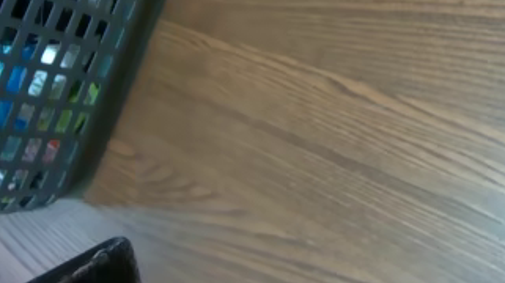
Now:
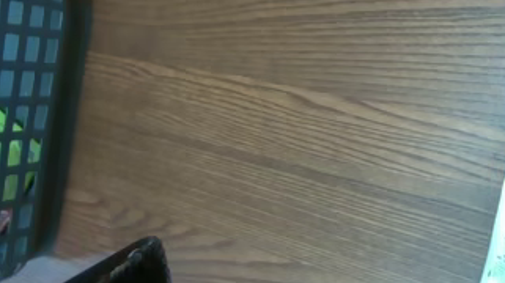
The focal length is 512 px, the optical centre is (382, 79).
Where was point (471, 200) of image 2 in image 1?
[481, 204]
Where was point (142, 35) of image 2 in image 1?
[208, 10]
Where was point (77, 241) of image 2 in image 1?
[108, 189]
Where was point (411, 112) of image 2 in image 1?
[438, 110]
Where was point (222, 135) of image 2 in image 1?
[259, 109]
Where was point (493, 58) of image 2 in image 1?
out of view
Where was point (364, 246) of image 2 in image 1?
[369, 233]
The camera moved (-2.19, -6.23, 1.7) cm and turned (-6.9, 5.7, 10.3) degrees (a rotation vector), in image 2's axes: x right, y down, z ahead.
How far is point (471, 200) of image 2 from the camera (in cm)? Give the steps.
Match in image 1: (481, 204)
Lens distortion: small
With the camera's turn undone = (481, 204) rotated by (6.9, -5.7, -10.3) degrees = (442, 125)
Disparity in y = 125 - 200 = -75 px
Pixels from centre = 125 - 79 = 46 px
Depth = (focal length * move down - pixels from centre * move ahead) / disparity = (512 * (-6.23) - 46 * 1.7) / (-75) = (-3189.76 - 78.2) / (-75) = -3267.96 / (-75) = 43.6 cm
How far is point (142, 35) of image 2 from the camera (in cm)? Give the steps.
Match in image 1: (208, 10)
Lens distortion: small
With the camera's turn undone = (208, 10) rotated by (6.9, -5.7, -10.3) degrees = (129, -19)
Disparity in y = -19 - 35 = -54 px
Pixels from centre = -19 - 79 = -98 px
Depth = (focal length * move down - pixels from centre * move ahead) / disparity = (512 * (-6.23) - (-98) * 1.7) / (-54) = (-3189.76 - (-166.6)) / (-54) = -3023.16 / (-54) = 56.0 cm
